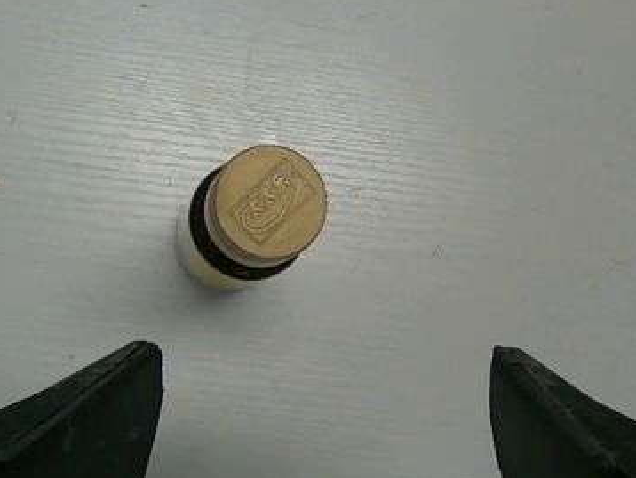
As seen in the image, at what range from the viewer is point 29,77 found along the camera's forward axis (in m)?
0.304

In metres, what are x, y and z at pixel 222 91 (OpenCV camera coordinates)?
(-0.042, -0.066, 0.321)

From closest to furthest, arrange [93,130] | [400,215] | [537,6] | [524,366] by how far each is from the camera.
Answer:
1. [524,366]
2. [93,130]
3. [400,215]
4. [537,6]

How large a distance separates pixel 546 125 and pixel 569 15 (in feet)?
0.195

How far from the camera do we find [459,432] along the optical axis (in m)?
0.334

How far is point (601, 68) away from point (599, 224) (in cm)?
8.2

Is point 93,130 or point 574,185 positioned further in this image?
point 574,185

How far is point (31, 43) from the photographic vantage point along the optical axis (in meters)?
0.305

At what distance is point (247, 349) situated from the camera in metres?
0.315

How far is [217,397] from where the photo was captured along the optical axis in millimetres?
311

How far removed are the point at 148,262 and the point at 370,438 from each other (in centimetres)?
13.1

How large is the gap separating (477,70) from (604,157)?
82mm

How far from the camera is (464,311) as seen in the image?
0.338 m

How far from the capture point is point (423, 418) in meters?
0.331

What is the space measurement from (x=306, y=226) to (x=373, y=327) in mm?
167

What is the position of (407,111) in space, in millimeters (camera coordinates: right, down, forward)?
(43, -61, 338)

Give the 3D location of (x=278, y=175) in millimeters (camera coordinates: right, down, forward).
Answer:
(-9, -15, 170)

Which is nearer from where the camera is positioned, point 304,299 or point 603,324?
point 304,299

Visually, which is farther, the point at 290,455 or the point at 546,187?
the point at 546,187

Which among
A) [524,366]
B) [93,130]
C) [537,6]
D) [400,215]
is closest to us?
[524,366]

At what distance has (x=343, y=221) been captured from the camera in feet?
1.078

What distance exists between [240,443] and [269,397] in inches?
0.95

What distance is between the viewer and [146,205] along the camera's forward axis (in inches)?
12.23
